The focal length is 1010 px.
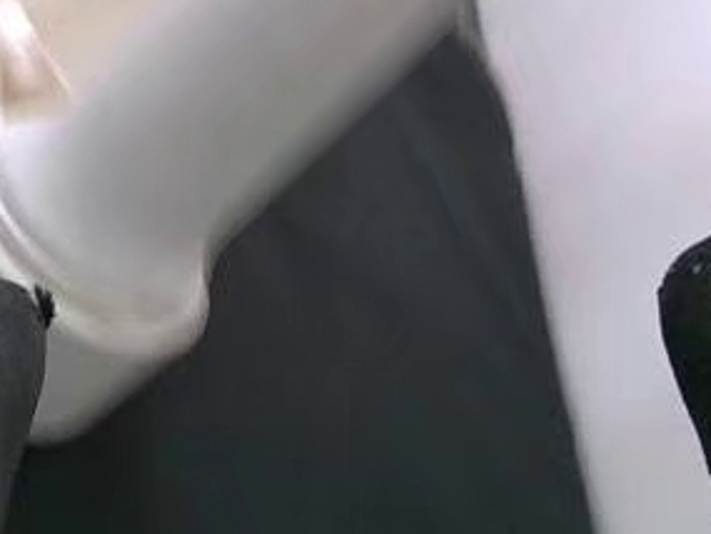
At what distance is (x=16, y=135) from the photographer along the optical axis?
18.9 cm

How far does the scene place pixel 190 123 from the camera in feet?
0.621

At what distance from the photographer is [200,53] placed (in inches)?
7.17

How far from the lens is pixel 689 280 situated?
97mm

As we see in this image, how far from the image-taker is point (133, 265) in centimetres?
20.8

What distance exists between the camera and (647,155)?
513 millimetres
